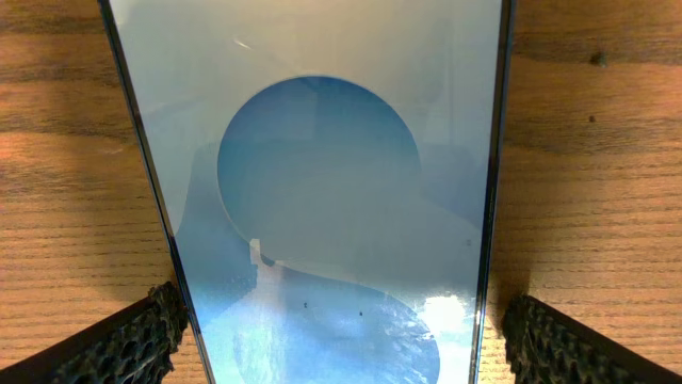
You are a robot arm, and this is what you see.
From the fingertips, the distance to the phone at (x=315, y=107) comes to 6 cm.
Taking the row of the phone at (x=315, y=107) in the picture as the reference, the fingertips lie below it.
